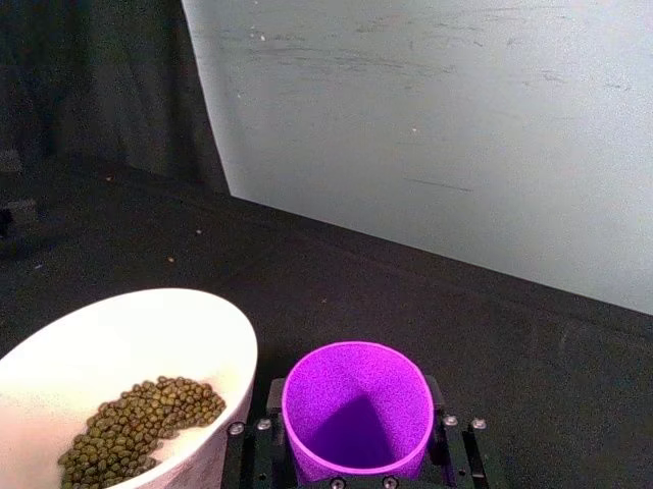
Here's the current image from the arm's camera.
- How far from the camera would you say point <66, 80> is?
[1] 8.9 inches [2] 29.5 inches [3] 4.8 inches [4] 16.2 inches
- 2
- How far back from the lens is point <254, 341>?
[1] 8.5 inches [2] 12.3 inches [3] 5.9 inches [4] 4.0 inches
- 1
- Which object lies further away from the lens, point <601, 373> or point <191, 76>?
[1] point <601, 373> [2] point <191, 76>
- 2
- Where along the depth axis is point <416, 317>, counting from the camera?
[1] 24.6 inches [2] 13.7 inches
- 2
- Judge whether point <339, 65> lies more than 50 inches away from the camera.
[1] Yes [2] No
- 2
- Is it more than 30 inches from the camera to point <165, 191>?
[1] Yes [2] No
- 2
